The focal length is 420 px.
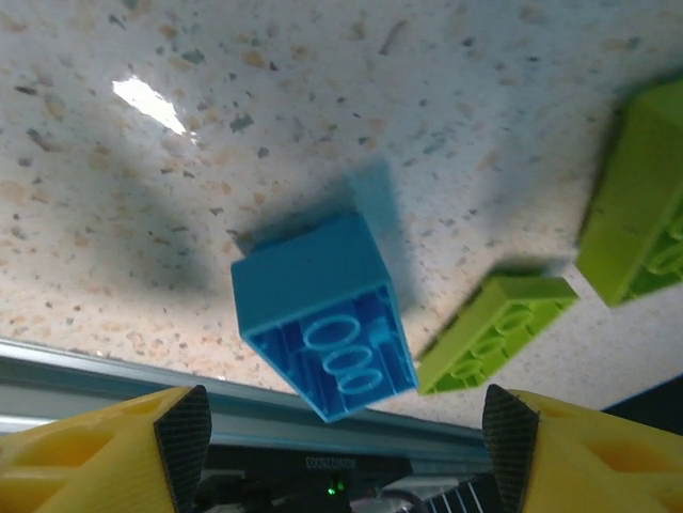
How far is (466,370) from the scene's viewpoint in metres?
0.165

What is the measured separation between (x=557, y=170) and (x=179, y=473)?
0.368 feet

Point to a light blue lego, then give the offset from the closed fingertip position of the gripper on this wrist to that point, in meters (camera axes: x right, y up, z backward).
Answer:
(320, 310), offset (-0.006, 0.023, 0.004)

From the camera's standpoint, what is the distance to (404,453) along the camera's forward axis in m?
0.297

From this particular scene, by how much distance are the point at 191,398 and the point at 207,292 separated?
0.092ft

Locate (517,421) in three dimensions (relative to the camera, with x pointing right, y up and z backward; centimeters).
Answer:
(3.4, -3.2, -7.9)

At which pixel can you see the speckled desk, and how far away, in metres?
(320,84), 0.072 metres

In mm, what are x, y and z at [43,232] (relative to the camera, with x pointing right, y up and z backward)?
(-57, 5, -79)

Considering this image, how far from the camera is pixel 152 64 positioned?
6.2 centimetres

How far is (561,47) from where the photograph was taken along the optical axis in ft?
0.260

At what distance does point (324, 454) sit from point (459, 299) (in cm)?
14.5

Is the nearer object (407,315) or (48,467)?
(48,467)

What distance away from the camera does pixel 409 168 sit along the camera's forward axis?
92mm

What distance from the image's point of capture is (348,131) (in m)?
0.081

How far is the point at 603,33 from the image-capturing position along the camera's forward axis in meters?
0.079

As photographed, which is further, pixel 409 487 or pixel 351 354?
pixel 409 487

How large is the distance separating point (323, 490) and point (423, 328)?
5.60 inches

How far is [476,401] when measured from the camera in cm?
24.7

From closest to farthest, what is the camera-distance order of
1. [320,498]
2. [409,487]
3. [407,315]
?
[407,315] → [320,498] → [409,487]
